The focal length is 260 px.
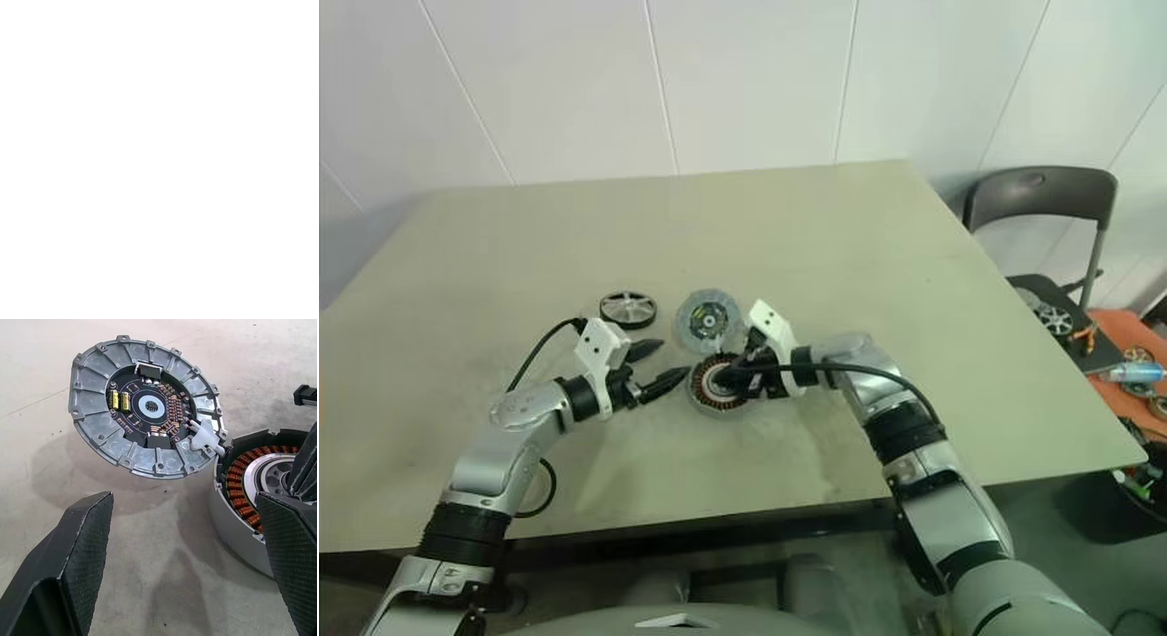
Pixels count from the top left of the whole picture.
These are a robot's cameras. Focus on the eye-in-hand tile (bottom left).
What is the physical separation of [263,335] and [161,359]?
28.2cm

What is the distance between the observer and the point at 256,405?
236mm

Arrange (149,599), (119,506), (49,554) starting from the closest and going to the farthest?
(49,554), (149,599), (119,506)

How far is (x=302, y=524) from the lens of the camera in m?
0.07

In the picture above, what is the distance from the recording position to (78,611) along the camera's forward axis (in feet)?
0.21

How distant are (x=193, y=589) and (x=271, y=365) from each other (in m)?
0.27

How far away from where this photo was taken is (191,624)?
0.366 ft

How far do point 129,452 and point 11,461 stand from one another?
10.5cm

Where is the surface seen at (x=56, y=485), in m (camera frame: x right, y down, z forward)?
(-0.065, 0.005, 0.169)

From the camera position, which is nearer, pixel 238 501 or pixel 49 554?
pixel 49 554

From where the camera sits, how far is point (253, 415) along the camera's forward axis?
225 millimetres

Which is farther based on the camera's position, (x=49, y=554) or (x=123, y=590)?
(x=123, y=590)

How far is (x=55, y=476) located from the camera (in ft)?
0.57

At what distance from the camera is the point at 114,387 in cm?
14.1

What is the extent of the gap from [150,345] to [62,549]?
135 mm

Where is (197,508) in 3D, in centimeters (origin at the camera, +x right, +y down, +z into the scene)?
(2.3, 1.9, 15.8)

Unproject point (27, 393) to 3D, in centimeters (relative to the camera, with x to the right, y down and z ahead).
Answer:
(-12.3, -7.9, 24.7)

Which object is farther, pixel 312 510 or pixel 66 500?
pixel 66 500

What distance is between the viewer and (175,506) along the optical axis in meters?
0.16

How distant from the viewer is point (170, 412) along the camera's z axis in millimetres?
149

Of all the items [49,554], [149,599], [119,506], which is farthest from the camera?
[119,506]

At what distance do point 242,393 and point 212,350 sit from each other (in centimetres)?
10.8
